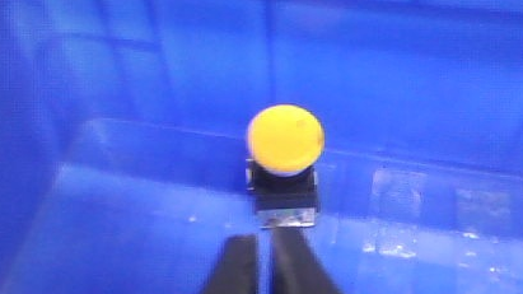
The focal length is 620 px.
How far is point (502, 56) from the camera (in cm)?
29.1
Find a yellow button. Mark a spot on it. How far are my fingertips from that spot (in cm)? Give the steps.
Where the fingertips would meet: pixel (264, 277), depth ≈ 11.7 cm
Yellow button: pixel (285, 134), depth ≈ 29.9 cm
Forward = object depth − fingertip depth = 29.9 − 11.7 = 18.2 cm
Right of the fingertips ≈ 1.1 cm
Down from the fingertips ≈ -1.9 cm
Straight-line distance = √(forward² + right² + down²) = √(18.2² + 1.1² + (-1.9)²) = 18.3 cm
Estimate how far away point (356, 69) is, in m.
0.317
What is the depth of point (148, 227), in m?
0.353
